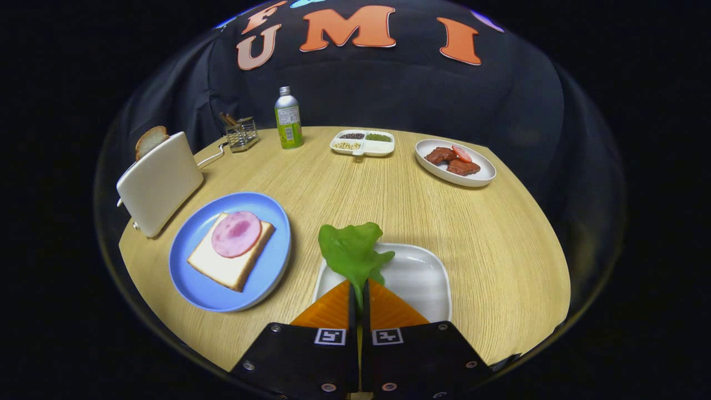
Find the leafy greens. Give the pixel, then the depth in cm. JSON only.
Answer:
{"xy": [353, 249], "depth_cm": 15.9}

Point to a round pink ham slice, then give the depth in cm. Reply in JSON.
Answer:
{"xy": [236, 234], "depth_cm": 19.1}

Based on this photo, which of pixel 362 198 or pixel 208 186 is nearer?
pixel 362 198

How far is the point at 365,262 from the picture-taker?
0.153m

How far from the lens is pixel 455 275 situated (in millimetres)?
178

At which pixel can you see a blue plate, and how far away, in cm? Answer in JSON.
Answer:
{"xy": [266, 266], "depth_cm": 18.0}

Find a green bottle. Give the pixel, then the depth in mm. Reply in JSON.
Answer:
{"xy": [289, 119], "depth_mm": 381}

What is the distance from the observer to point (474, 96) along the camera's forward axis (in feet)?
1.443

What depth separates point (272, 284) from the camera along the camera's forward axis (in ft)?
0.475

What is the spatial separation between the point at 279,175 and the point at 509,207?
0.478m

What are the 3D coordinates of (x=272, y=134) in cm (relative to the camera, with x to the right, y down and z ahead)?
(-32.5, -30.6, 56.4)

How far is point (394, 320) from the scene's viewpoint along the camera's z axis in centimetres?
8.0

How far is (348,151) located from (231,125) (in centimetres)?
36.3

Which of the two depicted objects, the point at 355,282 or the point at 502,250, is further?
the point at 502,250

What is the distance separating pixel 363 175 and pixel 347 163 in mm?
64

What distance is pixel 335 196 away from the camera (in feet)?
0.965

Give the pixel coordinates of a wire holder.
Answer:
[241,133]

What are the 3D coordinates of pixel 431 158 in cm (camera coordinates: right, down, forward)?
(15.4, -12.3, 36.4)

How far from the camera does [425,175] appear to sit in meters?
0.350

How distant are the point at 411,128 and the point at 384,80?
0.785 ft

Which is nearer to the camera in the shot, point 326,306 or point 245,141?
point 326,306

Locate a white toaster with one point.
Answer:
(158,183)

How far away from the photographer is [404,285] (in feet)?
0.561
